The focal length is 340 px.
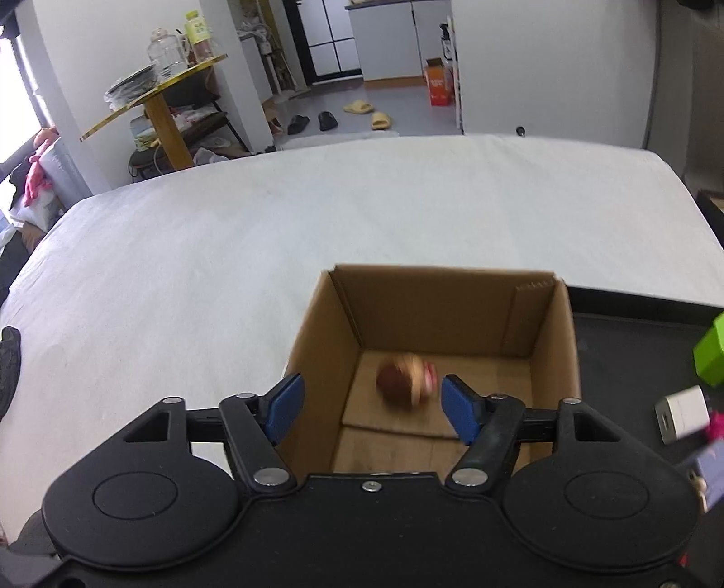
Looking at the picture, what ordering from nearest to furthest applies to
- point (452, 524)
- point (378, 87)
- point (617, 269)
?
1. point (452, 524)
2. point (617, 269)
3. point (378, 87)

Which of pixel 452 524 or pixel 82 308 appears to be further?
pixel 82 308

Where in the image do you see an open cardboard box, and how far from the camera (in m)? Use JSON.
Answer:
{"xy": [543, 326], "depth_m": 0.219}

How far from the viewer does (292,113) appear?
215.7cm

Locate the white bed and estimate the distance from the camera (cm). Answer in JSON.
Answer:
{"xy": [272, 234], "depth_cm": 45.2}

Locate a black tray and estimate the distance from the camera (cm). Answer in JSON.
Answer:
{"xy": [633, 326], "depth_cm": 24.9}

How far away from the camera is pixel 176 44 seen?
2.462 ft

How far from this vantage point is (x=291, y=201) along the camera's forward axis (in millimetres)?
502

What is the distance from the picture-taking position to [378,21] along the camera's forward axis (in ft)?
5.896

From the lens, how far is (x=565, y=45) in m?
0.894

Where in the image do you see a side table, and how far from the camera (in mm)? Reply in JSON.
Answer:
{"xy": [154, 90], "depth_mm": 552}

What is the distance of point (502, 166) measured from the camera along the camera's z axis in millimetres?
459

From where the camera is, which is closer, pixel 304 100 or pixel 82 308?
pixel 82 308

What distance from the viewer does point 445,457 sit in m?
0.218

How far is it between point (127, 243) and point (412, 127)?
1511 mm

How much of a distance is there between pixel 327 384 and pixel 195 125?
1.497 metres

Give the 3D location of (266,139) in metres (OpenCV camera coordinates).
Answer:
(-0.584, -0.885, 1.677)

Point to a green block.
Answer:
(711, 349)

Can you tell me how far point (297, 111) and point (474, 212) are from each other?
7.407 ft

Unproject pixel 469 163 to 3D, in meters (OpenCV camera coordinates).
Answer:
(0.151, -0.208, 0.479)

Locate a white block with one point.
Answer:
(681, 414)

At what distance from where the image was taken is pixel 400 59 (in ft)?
6.583

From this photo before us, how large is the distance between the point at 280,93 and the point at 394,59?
110.6 centimetres
